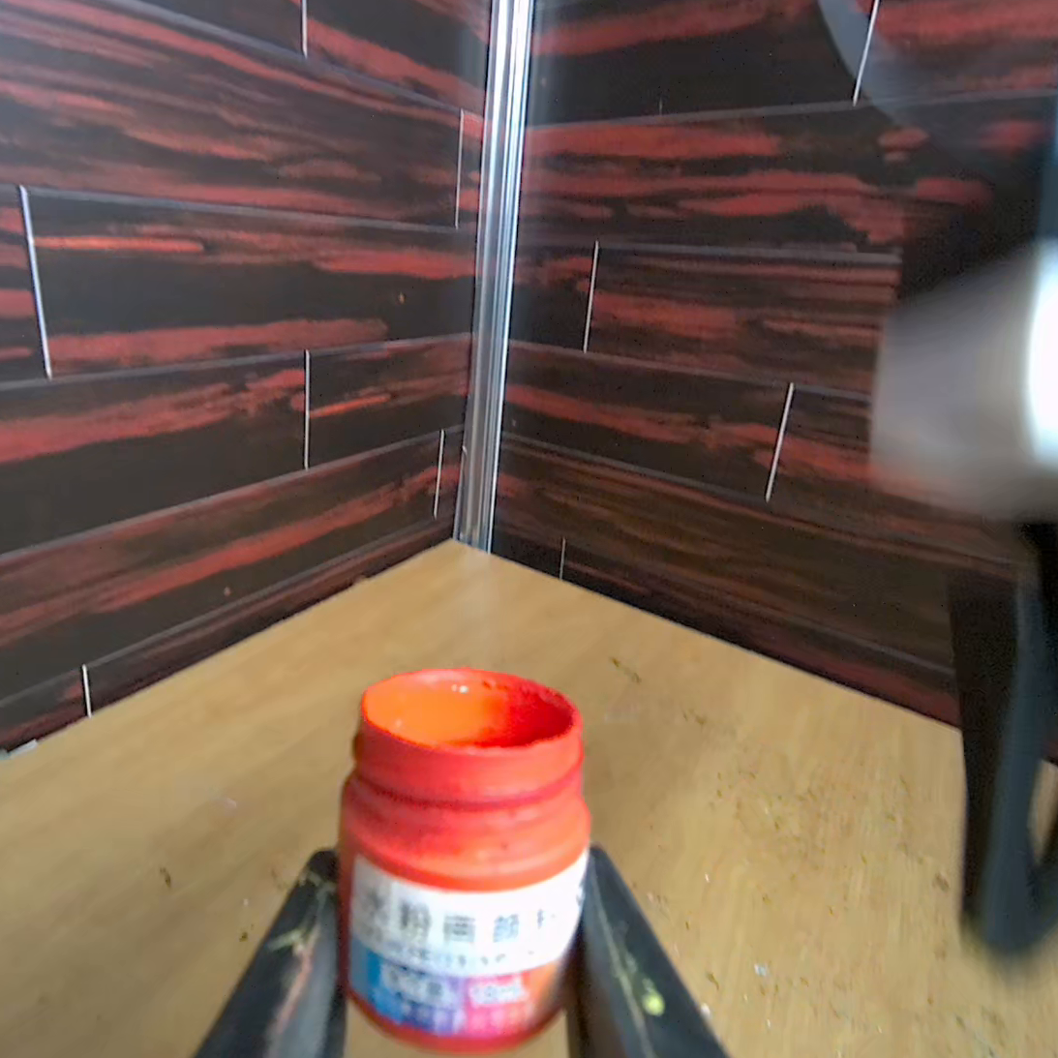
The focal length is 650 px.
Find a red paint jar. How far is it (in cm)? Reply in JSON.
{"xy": [464, 821], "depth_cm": 7.1}
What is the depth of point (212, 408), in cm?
54.6
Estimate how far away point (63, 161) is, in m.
0.41
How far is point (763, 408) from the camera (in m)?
0.65
